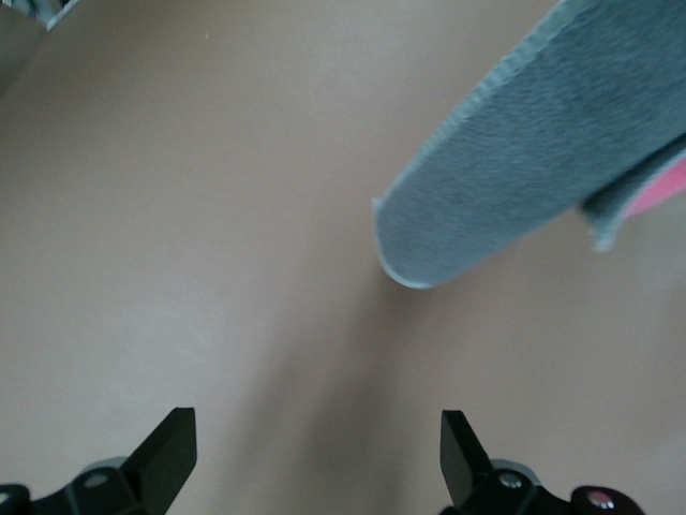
What margin of depth does the spot at pixel (13, 223) have over the spot at pixel (669, 54)?
A: 117 mm
B: 57 mm
C: 242 mm
C
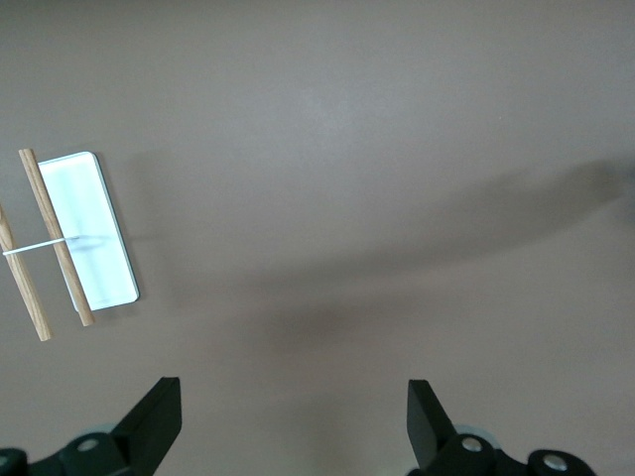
What margin of depth does the spot at pixel (90, 165) have over the spot at pixel (134, 444)?
A: 918 mm
B: 230 mm
C: 1835 mm
D: 460 mm
D
